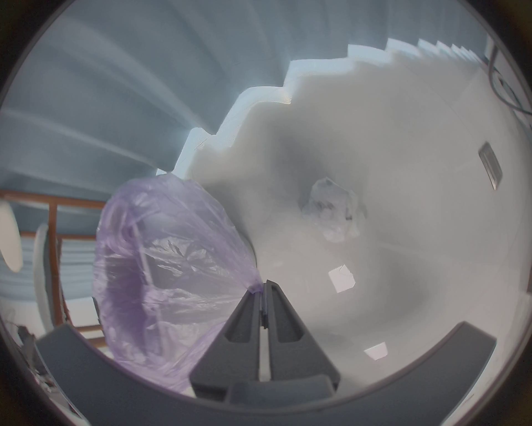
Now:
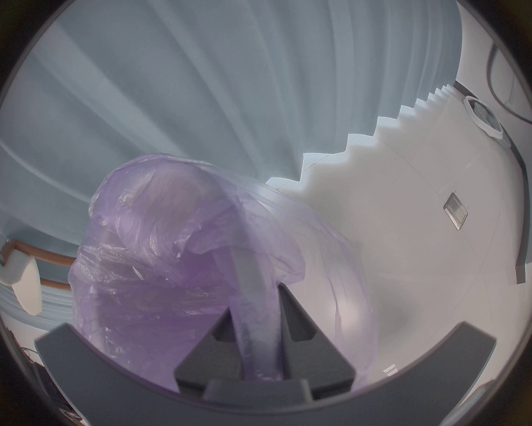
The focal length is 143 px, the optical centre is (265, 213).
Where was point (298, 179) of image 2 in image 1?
[281, 84]
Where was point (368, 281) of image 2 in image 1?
[376, 227]
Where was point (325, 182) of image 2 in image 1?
[316, 89]
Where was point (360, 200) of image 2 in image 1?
[366, 111]
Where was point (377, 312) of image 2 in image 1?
[383, 280]
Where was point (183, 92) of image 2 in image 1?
out of view
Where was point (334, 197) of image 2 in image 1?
[328, 105]
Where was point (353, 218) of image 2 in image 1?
[356, 131]
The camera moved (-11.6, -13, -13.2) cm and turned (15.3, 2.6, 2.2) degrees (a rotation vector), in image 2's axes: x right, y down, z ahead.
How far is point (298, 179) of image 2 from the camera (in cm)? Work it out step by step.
In image 1: (281, 84)
Lens distortion: too large to triangulate
Depth ≈ 53.6 cm
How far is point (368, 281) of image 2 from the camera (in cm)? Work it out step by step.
In image 1: (376, 227)
Lens distortion: too large to triangulate
Depth ≈ 36.5 cm
